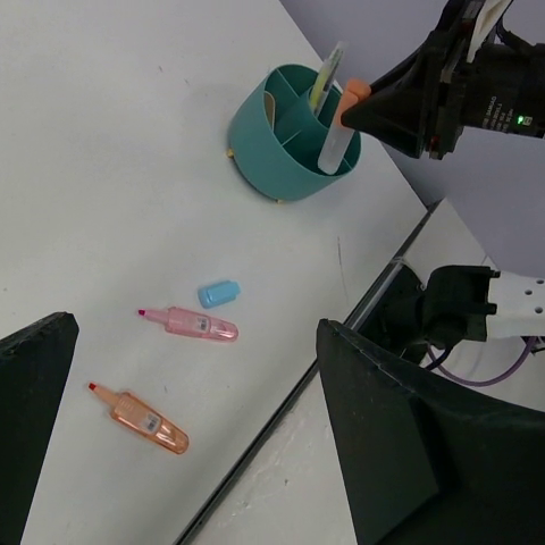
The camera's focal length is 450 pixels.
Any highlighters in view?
Yes
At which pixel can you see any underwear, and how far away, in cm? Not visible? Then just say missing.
missing
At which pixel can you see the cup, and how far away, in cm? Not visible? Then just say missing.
274,159, 49.8 cm
